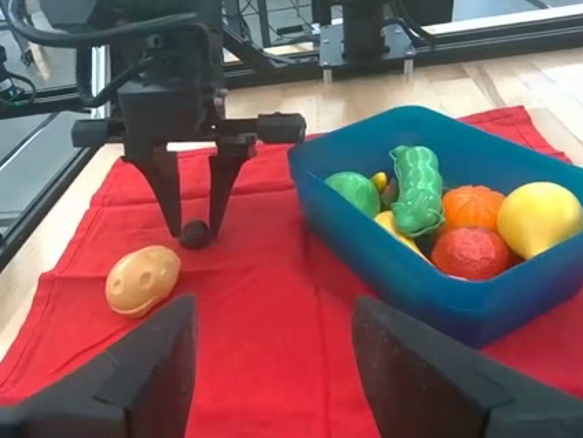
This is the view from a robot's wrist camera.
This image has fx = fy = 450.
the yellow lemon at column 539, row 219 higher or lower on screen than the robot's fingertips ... higher
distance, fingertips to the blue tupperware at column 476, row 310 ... 6.4 inches
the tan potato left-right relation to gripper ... left
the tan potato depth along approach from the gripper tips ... 7.5 inches
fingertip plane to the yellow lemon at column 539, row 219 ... 5.8 inches
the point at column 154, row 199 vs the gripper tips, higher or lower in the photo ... higher
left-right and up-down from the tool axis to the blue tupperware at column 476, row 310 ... 4.4 inches to the right / 2.1 inches down
